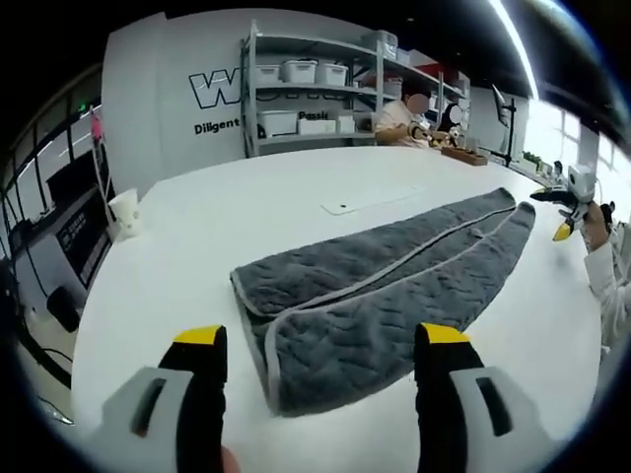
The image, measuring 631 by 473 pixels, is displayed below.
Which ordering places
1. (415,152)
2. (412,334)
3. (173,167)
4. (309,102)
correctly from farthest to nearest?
(309,102)
(173,167)
(415,152)
(412,334)

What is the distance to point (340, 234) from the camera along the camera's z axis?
0.306 m

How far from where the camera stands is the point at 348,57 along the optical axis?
2.045m

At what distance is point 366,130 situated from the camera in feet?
8.398

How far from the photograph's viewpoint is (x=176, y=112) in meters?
1.591

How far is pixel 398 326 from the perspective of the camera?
16.0 cm

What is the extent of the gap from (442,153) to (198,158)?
2.388m

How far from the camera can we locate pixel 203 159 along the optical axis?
6.687ft

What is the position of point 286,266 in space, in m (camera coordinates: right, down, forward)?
(-0.034, 0.031, 0.213)

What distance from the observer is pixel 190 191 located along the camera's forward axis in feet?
1.646

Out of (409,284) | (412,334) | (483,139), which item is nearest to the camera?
(412,334)

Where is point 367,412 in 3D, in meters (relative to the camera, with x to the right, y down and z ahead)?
(0.035, 0.126, 0.106)

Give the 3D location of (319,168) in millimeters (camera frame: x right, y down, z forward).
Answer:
(3, -206, 618)

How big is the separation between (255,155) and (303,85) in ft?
2.751

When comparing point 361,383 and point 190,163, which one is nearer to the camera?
point 361,383

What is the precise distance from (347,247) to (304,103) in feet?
8.835

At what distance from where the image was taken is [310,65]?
1513mm

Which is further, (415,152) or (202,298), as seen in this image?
(415,152)

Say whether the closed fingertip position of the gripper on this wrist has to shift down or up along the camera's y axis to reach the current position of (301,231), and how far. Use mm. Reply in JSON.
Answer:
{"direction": "up", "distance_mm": 58}

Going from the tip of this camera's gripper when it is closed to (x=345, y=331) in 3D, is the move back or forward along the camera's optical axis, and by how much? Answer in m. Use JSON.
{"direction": "forward", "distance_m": 0.033}

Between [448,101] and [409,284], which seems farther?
[448,101]

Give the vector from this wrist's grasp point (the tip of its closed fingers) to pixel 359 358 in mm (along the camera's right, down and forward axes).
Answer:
(32, 39, 8)

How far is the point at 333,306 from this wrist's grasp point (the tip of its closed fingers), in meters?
0.060

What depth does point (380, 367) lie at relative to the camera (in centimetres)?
12.8

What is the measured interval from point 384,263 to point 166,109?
256.1 centimetres

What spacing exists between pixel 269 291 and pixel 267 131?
2.147 meters

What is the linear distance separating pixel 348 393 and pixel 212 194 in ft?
1.656
